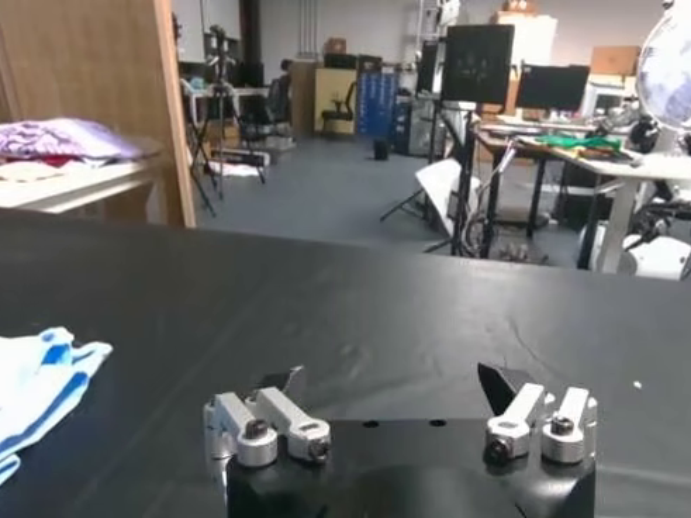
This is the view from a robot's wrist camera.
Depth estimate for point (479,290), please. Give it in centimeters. Around 51.5cm.
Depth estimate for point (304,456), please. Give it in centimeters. Around 14.6cm.
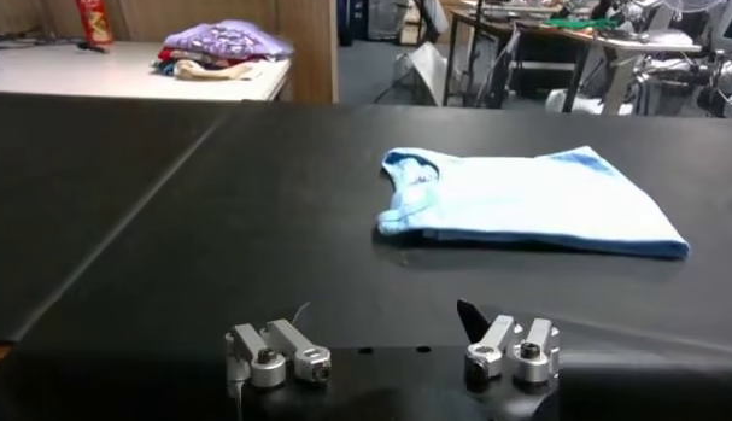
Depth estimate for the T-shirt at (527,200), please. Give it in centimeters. Around 42.7cm.
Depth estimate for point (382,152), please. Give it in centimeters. Around 56.6cm.
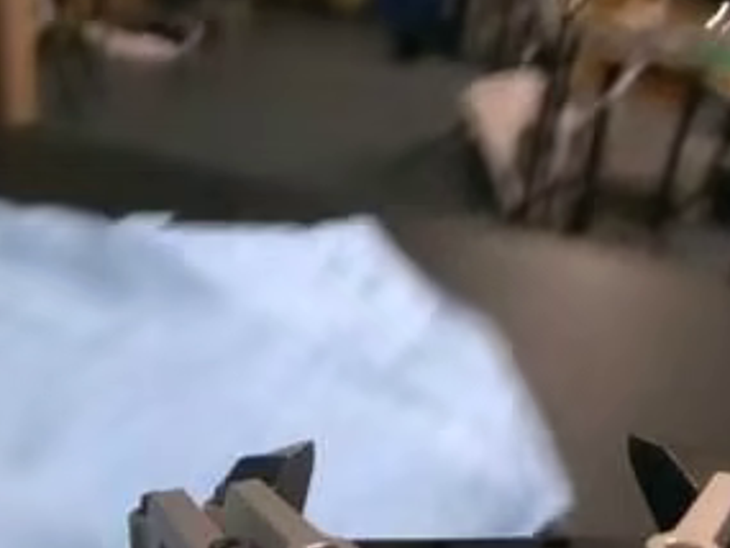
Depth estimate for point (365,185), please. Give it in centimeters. Around 324.5cm.
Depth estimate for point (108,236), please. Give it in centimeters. Around 46.2cm.
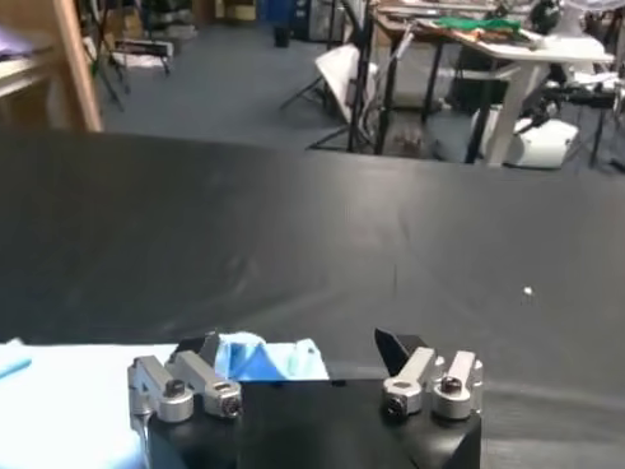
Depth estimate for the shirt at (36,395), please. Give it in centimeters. Around 22.1cm.
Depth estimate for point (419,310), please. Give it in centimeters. Around 32.4cm.
